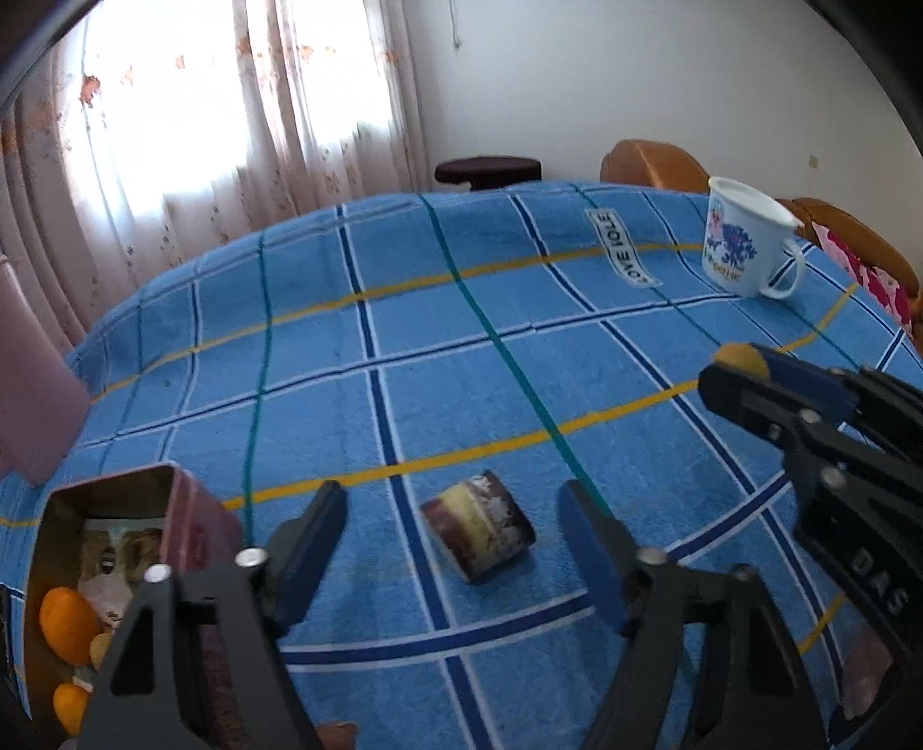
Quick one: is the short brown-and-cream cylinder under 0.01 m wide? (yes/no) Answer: no
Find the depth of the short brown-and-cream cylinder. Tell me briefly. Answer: Roughly 0.105 m.
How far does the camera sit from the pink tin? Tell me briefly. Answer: Depth: 0.108 m.
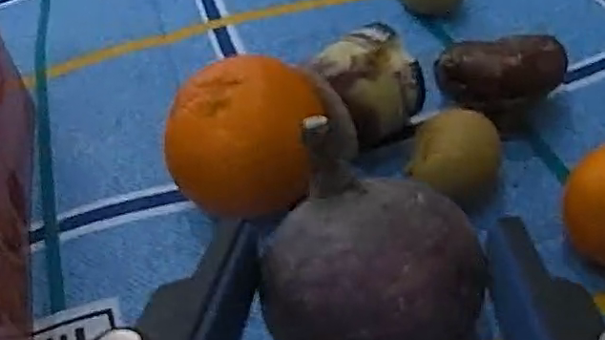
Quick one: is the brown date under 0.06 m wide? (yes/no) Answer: yes
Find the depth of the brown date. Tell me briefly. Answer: Roughly 0.173 m.
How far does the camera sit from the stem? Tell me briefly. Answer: Depth: 0.114 m.
